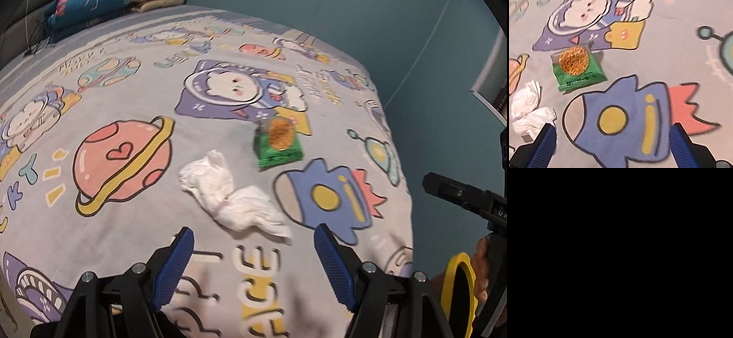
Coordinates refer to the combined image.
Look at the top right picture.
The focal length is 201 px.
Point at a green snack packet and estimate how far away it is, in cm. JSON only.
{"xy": [578, 70], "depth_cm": 30.7}
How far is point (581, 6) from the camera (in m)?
0.466
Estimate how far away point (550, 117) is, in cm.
28.9
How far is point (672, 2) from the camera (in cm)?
37.2
